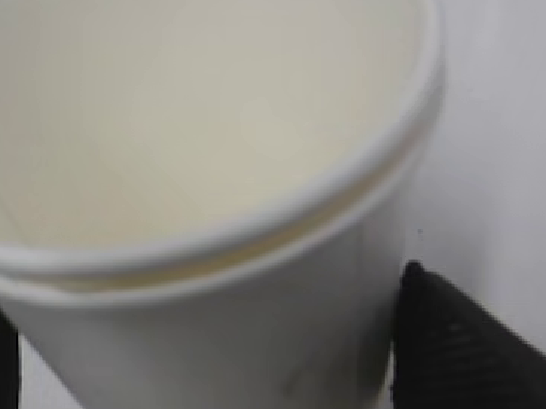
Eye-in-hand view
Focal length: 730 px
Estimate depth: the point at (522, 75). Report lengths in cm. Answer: It's roughly 21.4 cm from the lens.
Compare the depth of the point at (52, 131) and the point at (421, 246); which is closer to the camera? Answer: The point at (52, 131) is in front.
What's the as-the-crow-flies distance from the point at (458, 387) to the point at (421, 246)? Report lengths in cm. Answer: The distance is about 7.8 cm.
